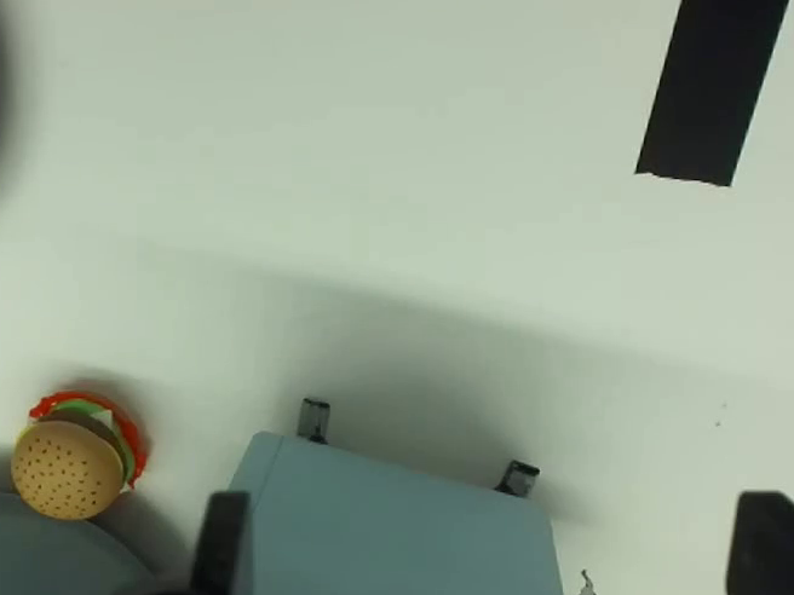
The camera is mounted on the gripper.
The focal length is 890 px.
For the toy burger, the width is 0.080 m.
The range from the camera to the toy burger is 0.528 m.
